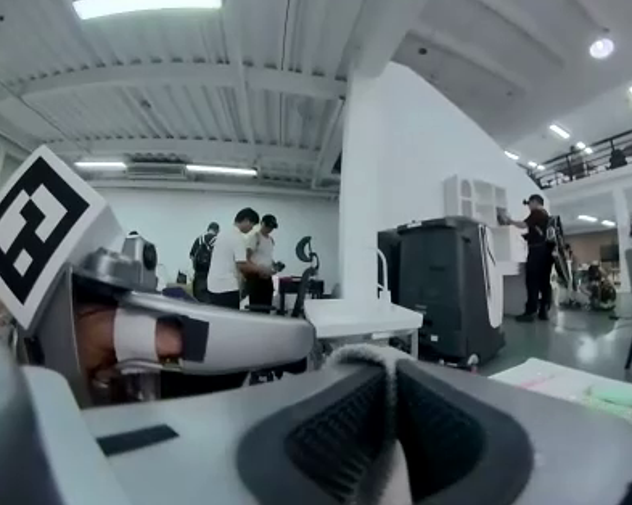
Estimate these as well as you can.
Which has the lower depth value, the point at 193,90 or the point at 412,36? The point at 193,90.
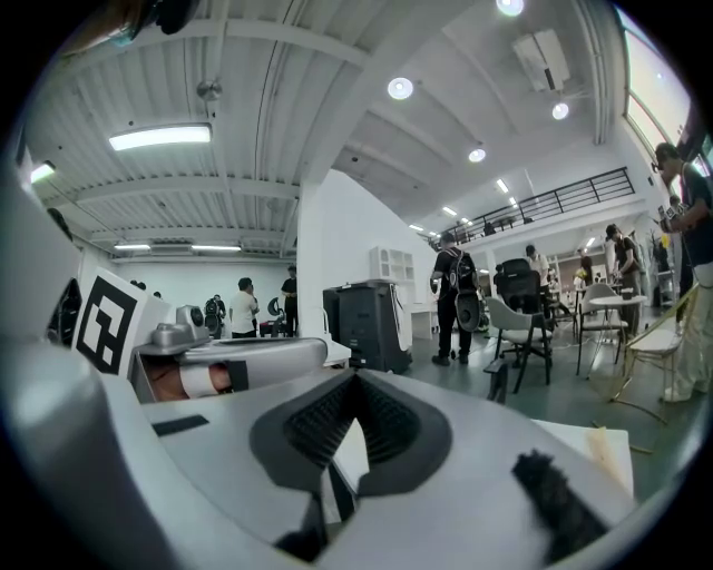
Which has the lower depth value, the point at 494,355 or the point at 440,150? The point at 494,355.
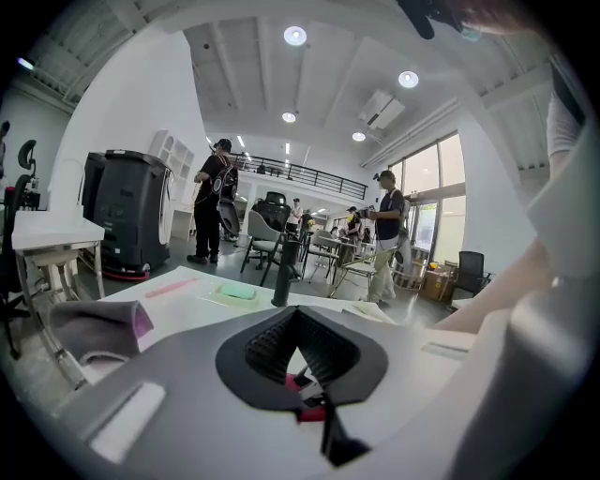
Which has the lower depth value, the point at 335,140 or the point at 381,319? The point at 381,319.
